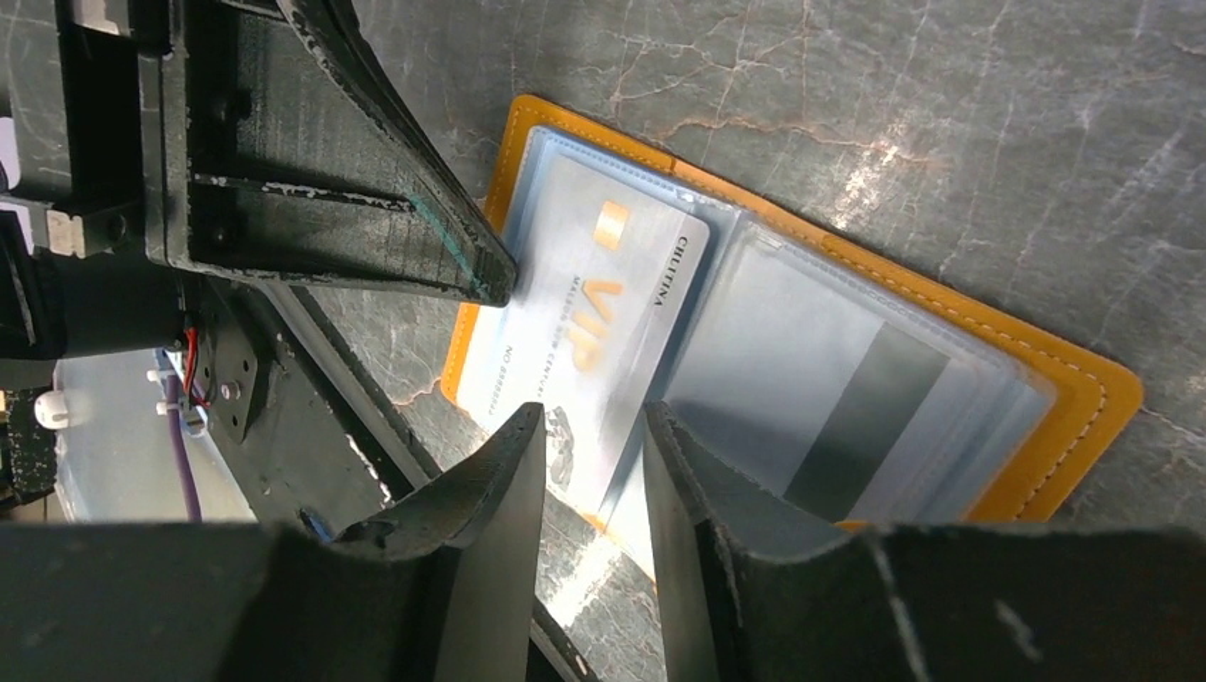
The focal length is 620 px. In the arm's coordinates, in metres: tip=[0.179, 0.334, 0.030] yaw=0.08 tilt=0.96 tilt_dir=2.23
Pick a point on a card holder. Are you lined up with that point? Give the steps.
Card holder: pixel (1078, 405)
Spot straight below the gripper: (624, 404)
Error right in the image ≈ 0.092 m
Error up in the image ≈ 0.012 m
Image right, in the arm's axes = (cos(yaw), sin(yaw)) = (cos(0.08), sin(0.08)) = (0.997, 0.080)
Image up, in the arm's axes = (-sin(yaw), cos(yaw)) = (-0.080, 0.997)
Move = error right * image right + error up * image up = 0.092 * (0.997, 0.080) + 0.012 * (-0.080, 0.997) = (0.091, 0.019) m
New position = tip + move = (0.179, 0.334) + (0.091, 0.019) = (0.270, 0.353) m
Length of the move = sqrt(0.091^2 + 0.019^2) = 0.093 m
Lined up (within 0.02 m)? 0.093 >= 0.02, so no
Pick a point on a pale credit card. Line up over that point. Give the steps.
Pale credit card: pixel (566, 348)
Spot straight below the gripper: (624, 404)
Error right in the image ≈ -0.019 m
Error up in the image ≈ 0.014 m
Image right, in the arm's axes = (cos(yaw), sin(yaw)) = (cos(0.08), sin(0.08)) = (0.997, 0.080)
Image up, in the arm's axes = (-sin(yaw), cos(yaw)) = (-0.080, 0.997)
Move = error right * image right + error up * image up = -0.019 * (0.997, 0.080) + 0.014 * (-0.080, 0.997) = (-0.020, 0.012) m
New position = tip + move = (0.179, 0.334) + (-0.020, 0.012) = (0.159, 0.346) m
Length of the move = sqrt((-0.020)^2 + 0.012^2) = 0.023 m
Already lined up (within 0.02 m)? 0.023 >= 0.02, so no
